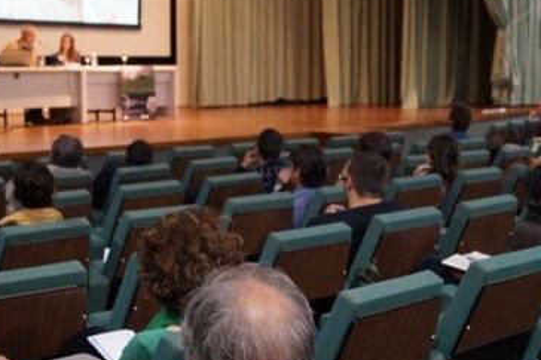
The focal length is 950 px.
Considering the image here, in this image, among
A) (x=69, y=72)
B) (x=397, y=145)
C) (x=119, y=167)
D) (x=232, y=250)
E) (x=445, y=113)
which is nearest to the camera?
(x=232, y=250)

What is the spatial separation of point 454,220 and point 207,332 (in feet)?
9.44

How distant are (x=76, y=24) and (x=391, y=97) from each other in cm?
588

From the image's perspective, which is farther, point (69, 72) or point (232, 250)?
point (69, 72)

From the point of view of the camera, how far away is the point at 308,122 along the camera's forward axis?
11.1 m

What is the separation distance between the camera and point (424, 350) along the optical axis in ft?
9.26

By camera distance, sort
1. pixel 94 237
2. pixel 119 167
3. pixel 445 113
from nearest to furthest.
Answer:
pixel 94 237
pixel 119 167
pixel 445 113

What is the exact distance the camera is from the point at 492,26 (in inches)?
624

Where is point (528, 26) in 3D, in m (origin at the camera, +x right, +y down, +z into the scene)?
(4.02, -2.40, 14.72)

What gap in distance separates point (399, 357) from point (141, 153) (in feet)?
12.2

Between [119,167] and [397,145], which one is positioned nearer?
[119,167]

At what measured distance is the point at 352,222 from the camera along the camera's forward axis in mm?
4055

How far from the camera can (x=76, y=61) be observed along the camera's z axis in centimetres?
1058

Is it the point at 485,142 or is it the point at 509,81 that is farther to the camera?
the point at 509,81

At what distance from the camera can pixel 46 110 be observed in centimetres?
1050

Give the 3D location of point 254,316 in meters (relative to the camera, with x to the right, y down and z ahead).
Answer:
(-0.02, 0.21, 1.45)

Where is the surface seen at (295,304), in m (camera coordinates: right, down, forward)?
(0.04, 0.20, 1.50)

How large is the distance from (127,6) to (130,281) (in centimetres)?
1027

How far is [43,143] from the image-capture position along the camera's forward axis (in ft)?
27.2

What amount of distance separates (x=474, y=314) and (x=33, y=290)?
1317mm

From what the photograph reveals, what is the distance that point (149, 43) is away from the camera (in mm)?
13480

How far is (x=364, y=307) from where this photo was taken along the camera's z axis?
249 cm

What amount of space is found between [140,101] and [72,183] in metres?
5.44
